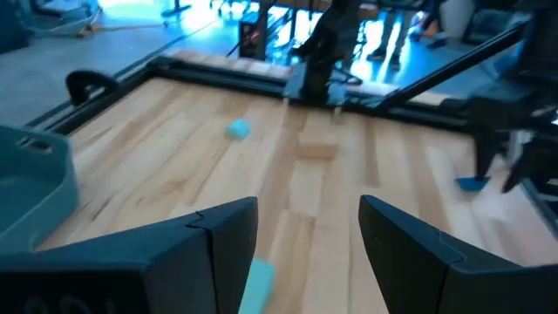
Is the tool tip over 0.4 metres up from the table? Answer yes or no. No
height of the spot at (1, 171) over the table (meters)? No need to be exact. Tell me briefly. Measured up from the table, the spot at (1, 171) is at 0.02 metres.
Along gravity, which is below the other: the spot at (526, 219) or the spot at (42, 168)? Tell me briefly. The one that's lower is the spot at (526, 219).
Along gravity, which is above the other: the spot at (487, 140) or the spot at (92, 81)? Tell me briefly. The one that's higher is the spot at (487, 140).
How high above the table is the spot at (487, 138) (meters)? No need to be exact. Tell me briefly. Relative to the table, the height of the spot at (487, 138) is 0.10 metres.
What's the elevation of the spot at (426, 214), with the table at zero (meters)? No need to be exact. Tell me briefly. Measured up from the table, the spot at (426, 214) is at 0.00 metres.
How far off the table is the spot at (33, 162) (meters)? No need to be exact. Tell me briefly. Measured up from the table, the spot at (33, 162) is at 0.04 metres.
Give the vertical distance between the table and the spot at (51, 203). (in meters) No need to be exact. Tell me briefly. The spot at (51, 203) is 0.04 metres above the table.
